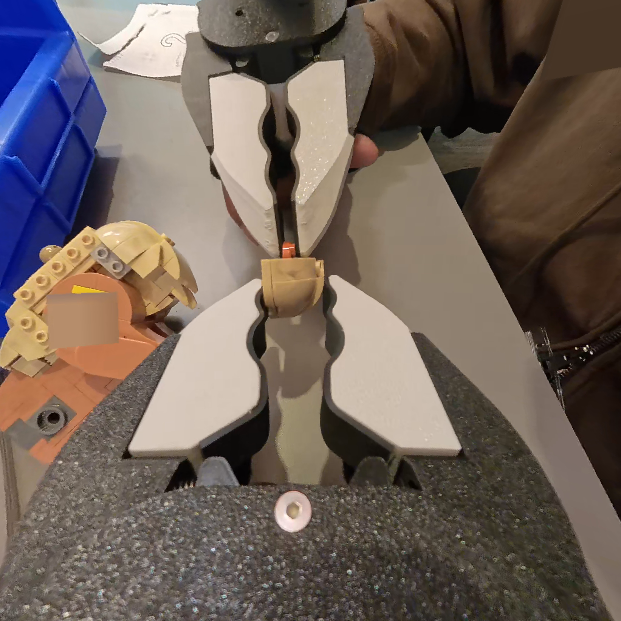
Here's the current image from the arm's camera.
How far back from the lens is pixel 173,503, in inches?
2.0 inches.
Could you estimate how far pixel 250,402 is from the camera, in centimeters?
7.2 centimeters.
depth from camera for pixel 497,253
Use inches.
10.9 inches.
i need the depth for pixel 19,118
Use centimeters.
14.5 centimeters.
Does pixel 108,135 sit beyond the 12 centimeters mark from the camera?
Yes.
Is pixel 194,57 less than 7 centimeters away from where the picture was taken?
No.
